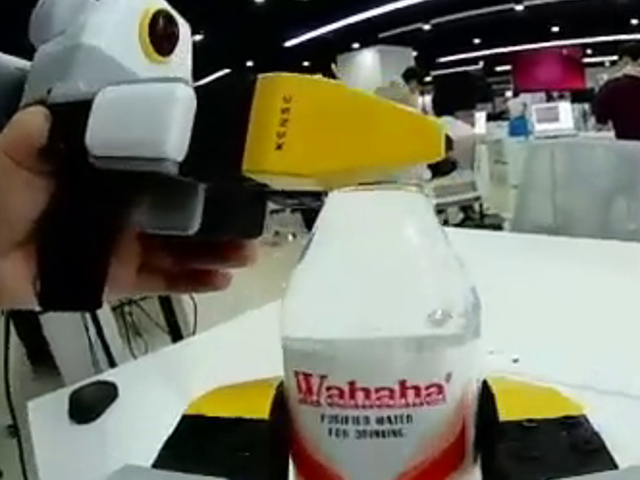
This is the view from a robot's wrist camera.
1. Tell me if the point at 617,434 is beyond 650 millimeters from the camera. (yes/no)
No.
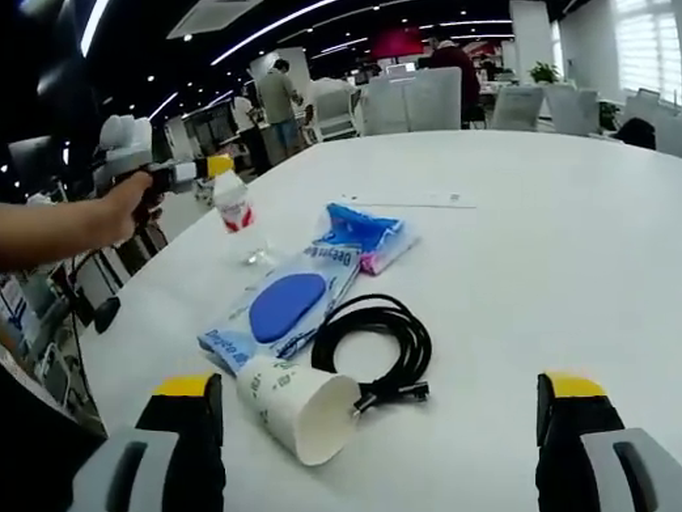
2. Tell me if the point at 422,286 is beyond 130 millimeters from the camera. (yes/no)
Yes.
